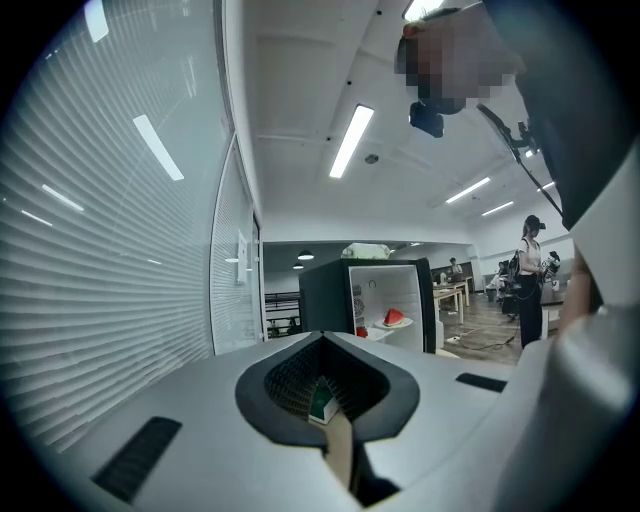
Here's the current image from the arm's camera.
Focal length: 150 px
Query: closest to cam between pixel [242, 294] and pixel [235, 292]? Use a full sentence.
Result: Of pixel [242, 294] and pixel [235, 292], the shallower in depth is pixel [235, 292].
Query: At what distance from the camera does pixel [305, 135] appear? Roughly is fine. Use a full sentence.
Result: Pixel [305, 135] lies at roughly 2.2 meters from the camera.
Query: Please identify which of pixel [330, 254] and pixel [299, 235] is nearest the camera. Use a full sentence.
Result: Pixel [330, 254] and pixel [299, 235] differ in depth, and the closer of them is pixel [299, 235].
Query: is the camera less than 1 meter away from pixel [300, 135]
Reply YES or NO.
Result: NO.
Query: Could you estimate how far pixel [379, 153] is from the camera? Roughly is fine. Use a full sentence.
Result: Looking through the camera, pixel [379, 153] is about 2.7 meters away.
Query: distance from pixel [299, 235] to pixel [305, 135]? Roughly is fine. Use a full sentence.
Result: Measured in 3D, the distance from pixel [299, 235] to pixel [305, 135] is 1.9 meters.
